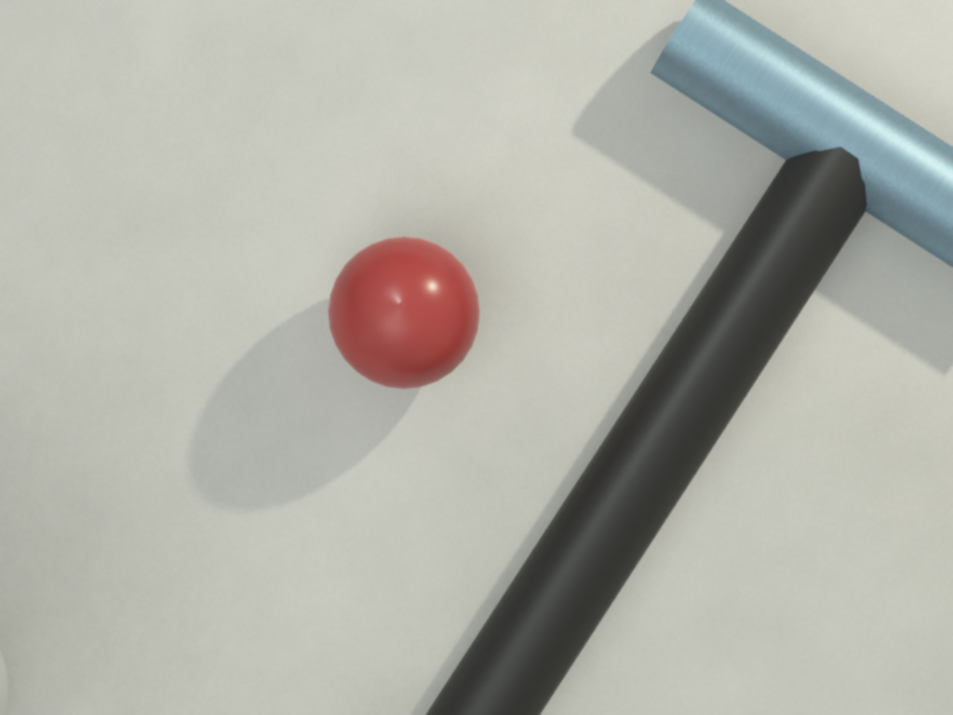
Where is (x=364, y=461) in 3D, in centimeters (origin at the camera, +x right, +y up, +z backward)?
(-3.0, -2.8, -71.7)

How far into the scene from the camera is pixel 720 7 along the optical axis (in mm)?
703

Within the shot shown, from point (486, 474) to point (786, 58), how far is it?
0.443 feet

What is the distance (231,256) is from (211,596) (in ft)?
0.298

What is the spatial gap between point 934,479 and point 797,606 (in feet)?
0.164

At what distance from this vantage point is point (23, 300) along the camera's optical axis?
72.0 centimetres

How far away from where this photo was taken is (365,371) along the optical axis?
0.692 meters

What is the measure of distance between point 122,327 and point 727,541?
0.171 m

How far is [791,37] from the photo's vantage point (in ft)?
2.379

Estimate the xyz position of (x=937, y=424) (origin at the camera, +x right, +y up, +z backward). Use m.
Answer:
(0.123, -0.018, -0.717)

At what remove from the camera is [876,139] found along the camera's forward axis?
696 millimetres

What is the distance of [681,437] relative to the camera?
2.271ft

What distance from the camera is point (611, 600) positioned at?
2.291 ft

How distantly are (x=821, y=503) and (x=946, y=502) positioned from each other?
33mm

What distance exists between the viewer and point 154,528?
716 mm

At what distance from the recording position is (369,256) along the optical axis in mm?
689

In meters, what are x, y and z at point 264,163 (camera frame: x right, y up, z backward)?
(-0.057, 0.052, -0.723)

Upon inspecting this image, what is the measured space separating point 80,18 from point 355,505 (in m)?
0.151
